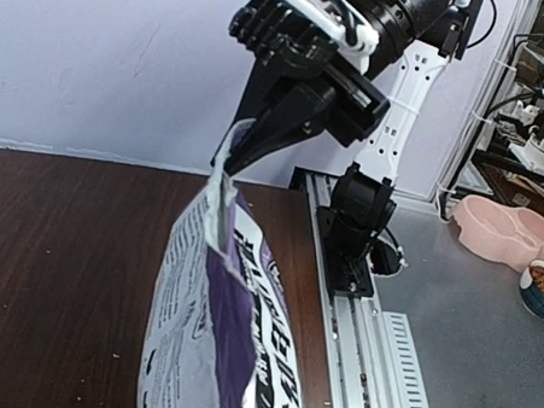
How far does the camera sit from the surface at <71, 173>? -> Approx. 65.5 cm.
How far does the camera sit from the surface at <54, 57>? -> Approx. 64.5 cm.
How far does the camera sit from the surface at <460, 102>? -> Approx. 71.1 cm.
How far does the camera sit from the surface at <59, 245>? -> Approx. 51.6 cm.
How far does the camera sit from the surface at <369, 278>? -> Approx. 58.7 cm.
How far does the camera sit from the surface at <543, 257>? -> Approx. 71.1 cm.
